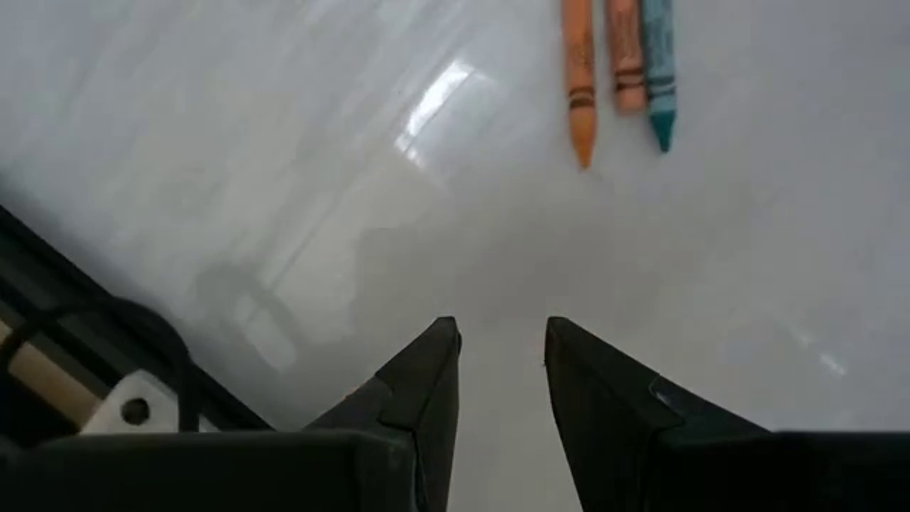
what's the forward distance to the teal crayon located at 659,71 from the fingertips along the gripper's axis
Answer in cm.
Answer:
Approx. 5.5 centimeters.
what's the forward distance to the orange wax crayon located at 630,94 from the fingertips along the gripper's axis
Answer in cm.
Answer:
Approx. 5.5 centimeters.
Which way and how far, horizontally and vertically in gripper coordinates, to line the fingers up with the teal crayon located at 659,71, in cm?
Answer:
It's 5.1 centimeters right and 6.1 centimeters up.
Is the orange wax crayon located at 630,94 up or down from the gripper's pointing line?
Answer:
It's up in the gripper's frame.
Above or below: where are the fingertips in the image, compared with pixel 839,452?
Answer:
The fingertips appear above pixel 839,452 in the image.
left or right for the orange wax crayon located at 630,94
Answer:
Right, I think.
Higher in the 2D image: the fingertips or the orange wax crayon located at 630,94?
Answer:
The orange wax crayon located at 630,94 is higher in the 2D image.
